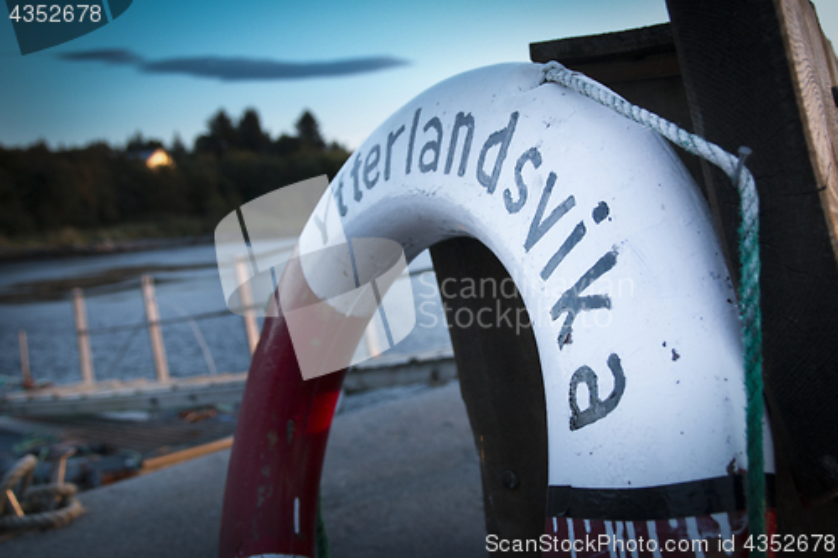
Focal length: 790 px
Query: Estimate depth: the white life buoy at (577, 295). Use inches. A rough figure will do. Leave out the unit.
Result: 29
